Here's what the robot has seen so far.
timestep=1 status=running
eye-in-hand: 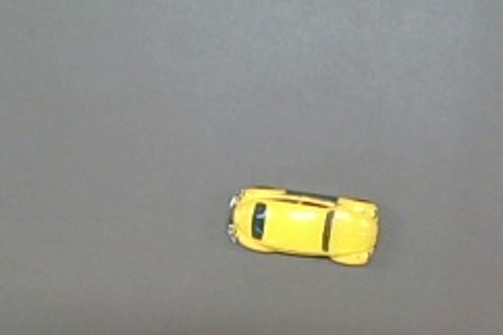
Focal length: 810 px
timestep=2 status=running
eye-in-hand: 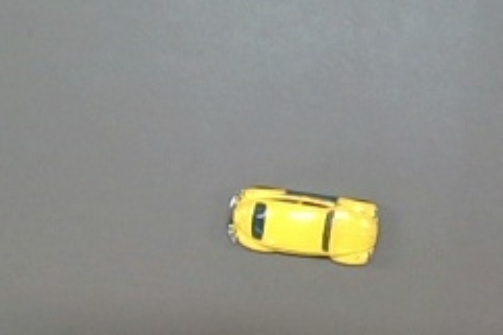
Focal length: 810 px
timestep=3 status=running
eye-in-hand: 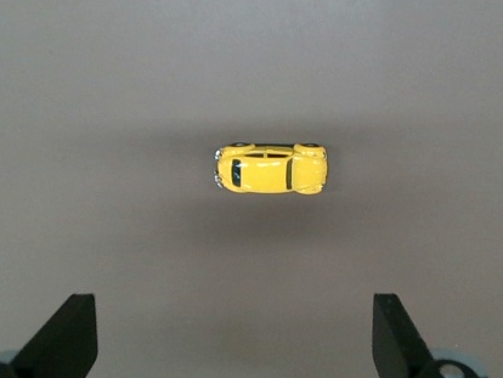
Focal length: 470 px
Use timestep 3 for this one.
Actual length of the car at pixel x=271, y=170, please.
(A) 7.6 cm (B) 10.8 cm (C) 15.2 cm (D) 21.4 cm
(B)
